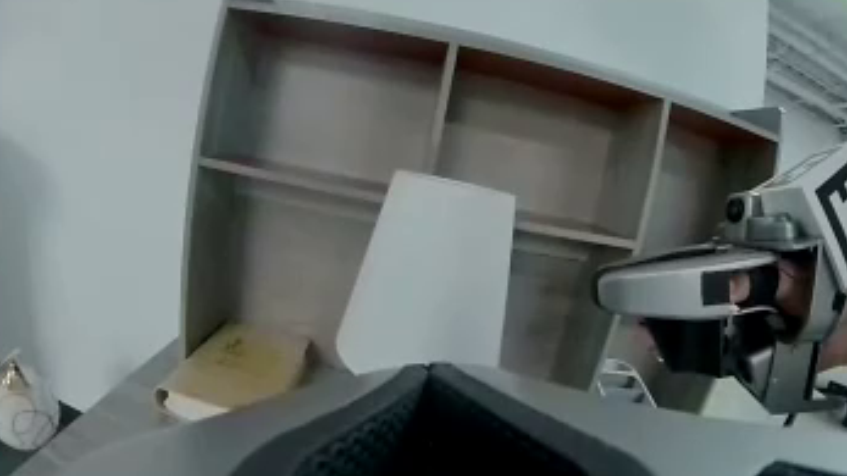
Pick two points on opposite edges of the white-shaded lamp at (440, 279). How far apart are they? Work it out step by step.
True size: about 12.9 cm
Edge pixels: (358, 269), (506, 288)
Apparent size = sqrt((506 - 358)^2 + (288 - 269)^2) = 149 px
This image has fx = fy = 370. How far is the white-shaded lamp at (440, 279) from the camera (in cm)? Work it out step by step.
Distance from the camera = focal length * true size / apparent size = 370 * 12.9 / 149 = 32.0 cm
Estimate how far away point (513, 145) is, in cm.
59.6
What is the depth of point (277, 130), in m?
0.59
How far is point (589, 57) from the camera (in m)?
0.58
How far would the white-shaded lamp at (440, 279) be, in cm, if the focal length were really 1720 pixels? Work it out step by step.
Distance from the camera = focal length * true size / apparent size = 1720 * 12.9 / 149 = 148.9 cm
